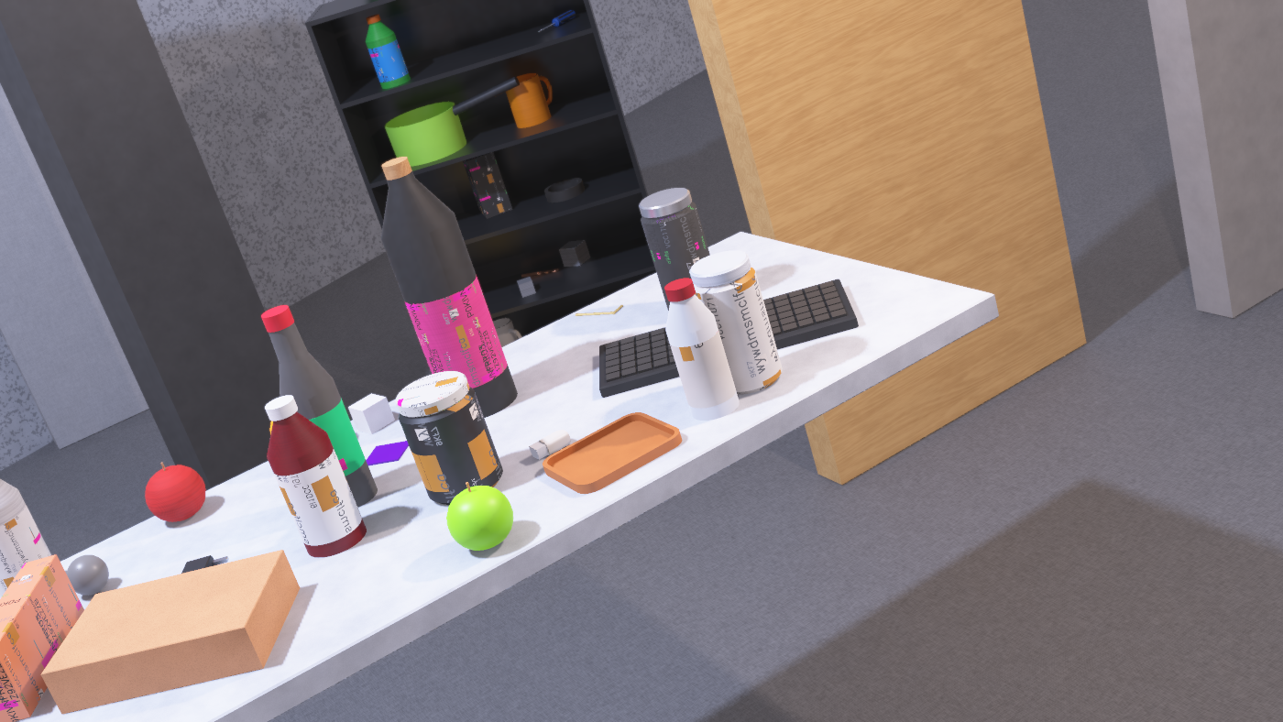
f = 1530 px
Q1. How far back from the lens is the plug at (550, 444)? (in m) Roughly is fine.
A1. Maybe 1.6 m.

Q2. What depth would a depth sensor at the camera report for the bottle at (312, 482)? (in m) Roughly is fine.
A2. About 1.5 m.

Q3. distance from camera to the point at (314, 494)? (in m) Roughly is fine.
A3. Roughly 1.6 m from the viewpoint.

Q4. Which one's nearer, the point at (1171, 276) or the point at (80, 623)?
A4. Closer: the point at (80, 623)

